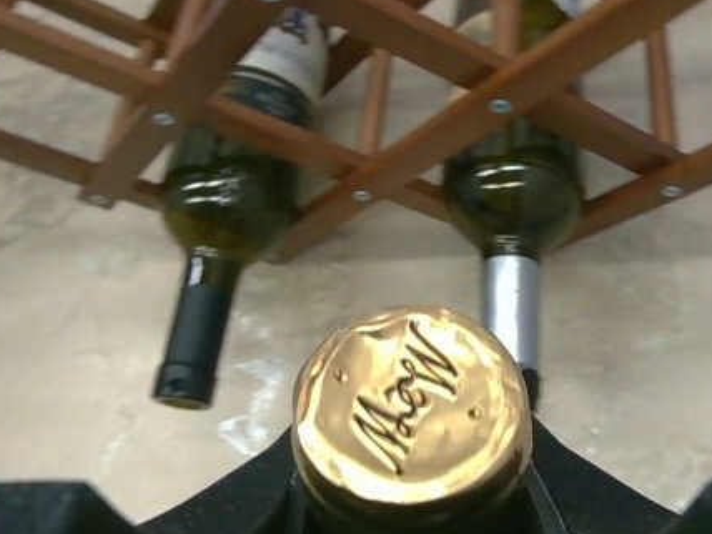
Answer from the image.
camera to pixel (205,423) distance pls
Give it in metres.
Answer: 0.437 m
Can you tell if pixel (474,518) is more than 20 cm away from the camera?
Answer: no
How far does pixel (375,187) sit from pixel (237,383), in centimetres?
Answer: 15.4 cm
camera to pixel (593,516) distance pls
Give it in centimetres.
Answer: 7.6 cm
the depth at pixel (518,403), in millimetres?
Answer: 84 mm
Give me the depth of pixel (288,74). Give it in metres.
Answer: 0.403 m
